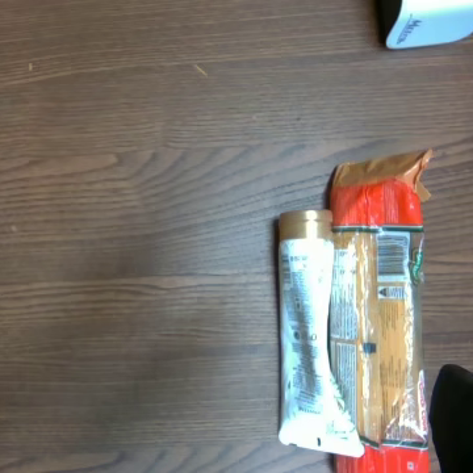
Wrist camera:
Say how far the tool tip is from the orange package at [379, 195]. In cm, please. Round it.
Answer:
32 centimetres
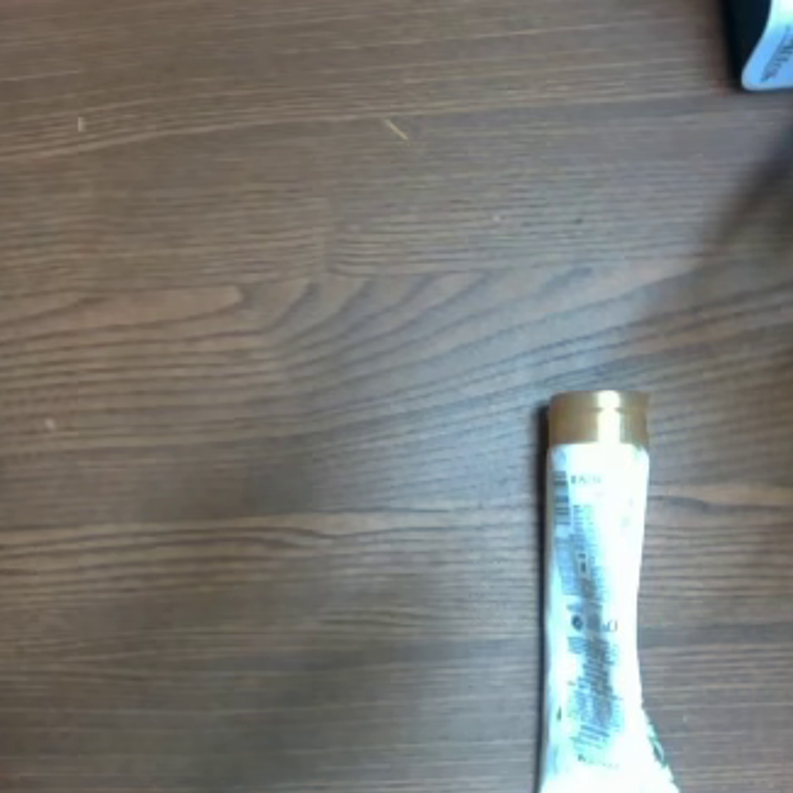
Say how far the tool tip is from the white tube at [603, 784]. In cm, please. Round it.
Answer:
31 centimetres
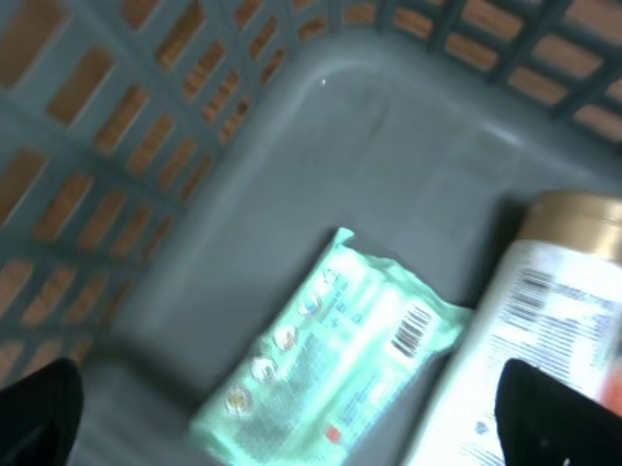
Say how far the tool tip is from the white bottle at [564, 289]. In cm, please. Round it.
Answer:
14 centimetres
